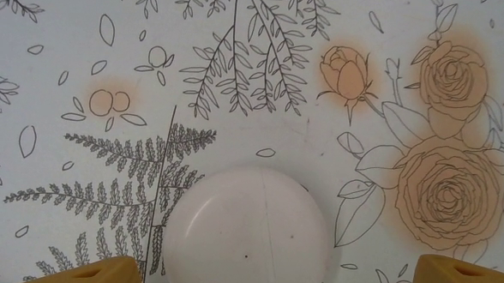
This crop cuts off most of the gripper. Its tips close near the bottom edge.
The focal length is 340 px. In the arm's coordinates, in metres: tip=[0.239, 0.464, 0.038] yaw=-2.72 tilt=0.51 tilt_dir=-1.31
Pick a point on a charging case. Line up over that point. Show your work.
Charging case: pixel (249, 244)
Spot straight below the gripper: (272, 256)
Gap right in the picture ≈ -0.008 m
Gap up in the picture ≈ 0.005 m
Picture right, in the arm's axes = (cos(yaw), sin(yaw)) = (cos(-2.72), sin(-2.72)) = (-0.912, -0.409)
Picture up, in the arm's axes = (-sin(yaw), cos(yaw)) = (0.409, -0.912)
Move = gap right * picture right + gap up * picture up = -0.008 * (-0.912, -0.409) + 0.005 * (0.409, -0.912) = (0.009, -0.001) m
Goal = tip + move = (0.239, 0.464) + (0.009, -0.001) = (0.248, 0.463) m
Length of the move = sqrt(0.009^2 + (-0.001)^2) = 0.009 m
Already lined up (within 0.02 m)? 0.009 < 0.02, so yes
